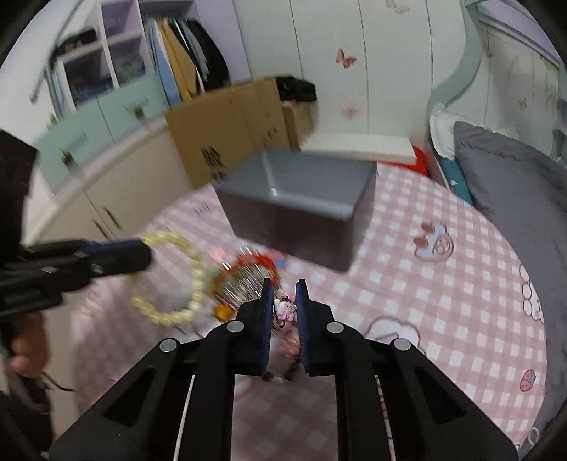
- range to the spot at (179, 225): 29 centimeters
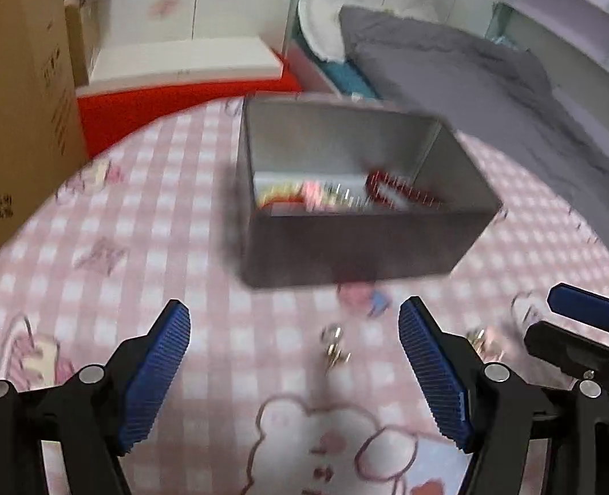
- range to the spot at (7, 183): 57 centimeters
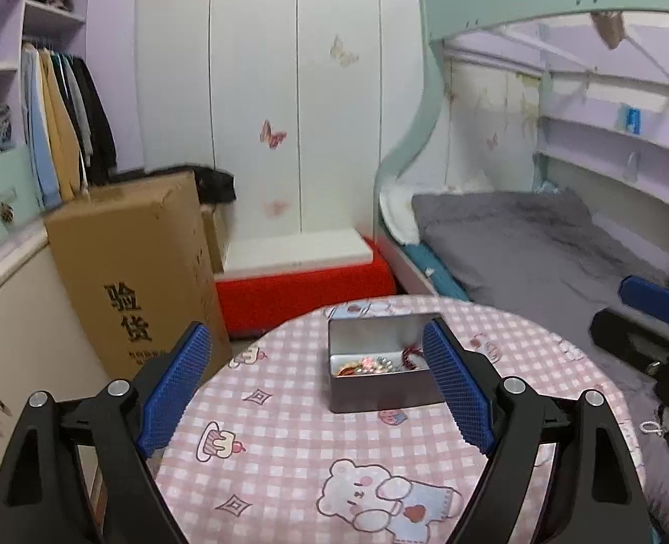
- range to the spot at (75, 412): 6 centimeters
